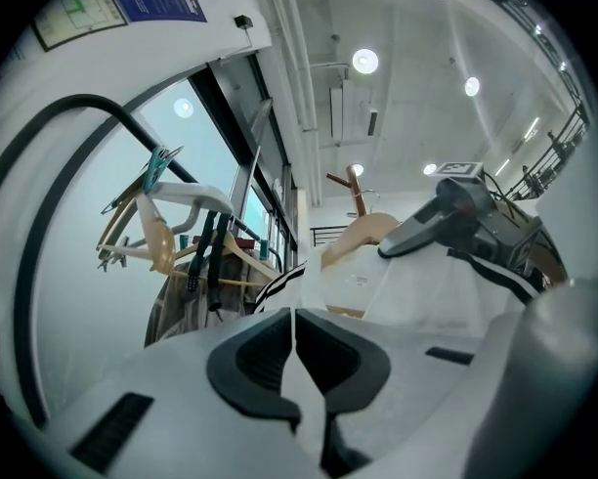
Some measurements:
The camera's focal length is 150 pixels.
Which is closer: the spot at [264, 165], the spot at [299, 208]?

spot at [264, 165]

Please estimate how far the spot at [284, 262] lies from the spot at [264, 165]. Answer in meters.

1.63

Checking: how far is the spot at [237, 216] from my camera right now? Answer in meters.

1.05

